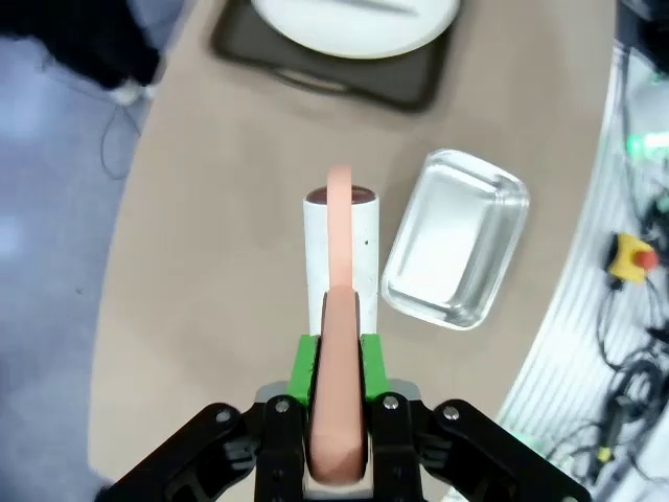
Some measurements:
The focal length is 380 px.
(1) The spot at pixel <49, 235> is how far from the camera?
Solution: 54.1 inches
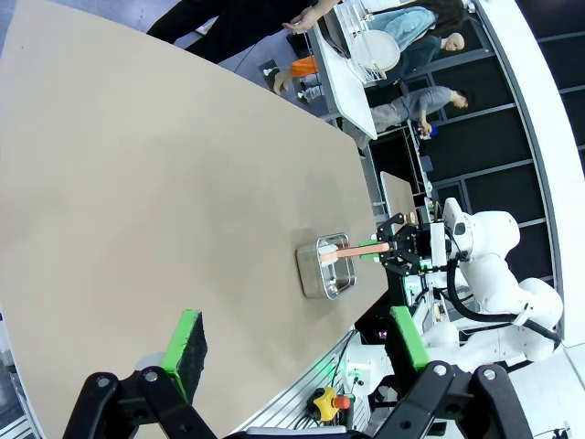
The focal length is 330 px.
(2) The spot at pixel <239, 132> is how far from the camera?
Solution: 22.7 inches
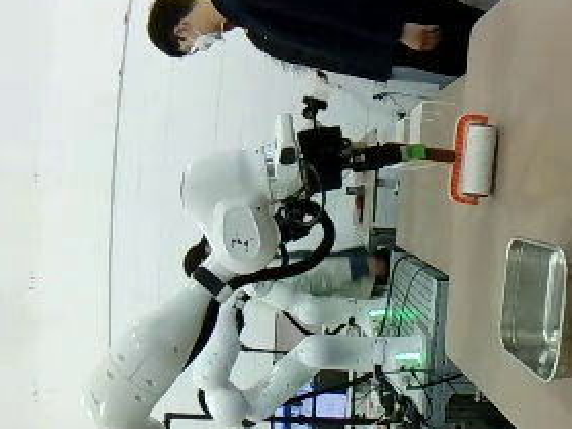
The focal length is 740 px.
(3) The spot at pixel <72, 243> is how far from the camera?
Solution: 174.7 inches
